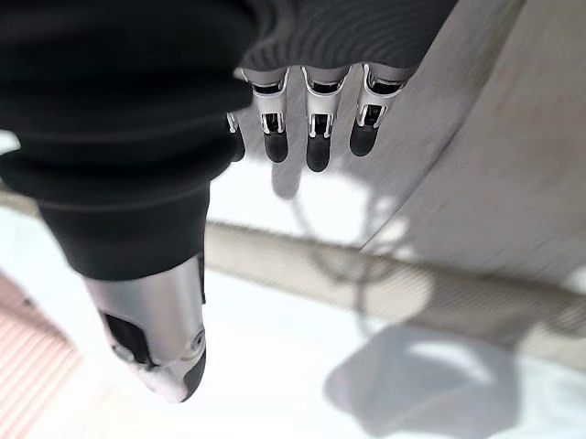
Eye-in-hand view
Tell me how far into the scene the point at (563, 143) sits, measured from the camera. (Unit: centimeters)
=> 15.2 centimeters
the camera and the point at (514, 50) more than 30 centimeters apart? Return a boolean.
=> false
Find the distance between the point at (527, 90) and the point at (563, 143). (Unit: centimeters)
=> 3.5 centimeters
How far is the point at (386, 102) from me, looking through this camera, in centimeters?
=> 12.6 centimeters
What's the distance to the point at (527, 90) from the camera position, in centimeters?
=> 14.8 centimeters
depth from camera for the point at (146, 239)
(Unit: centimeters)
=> 6.1 centimeters
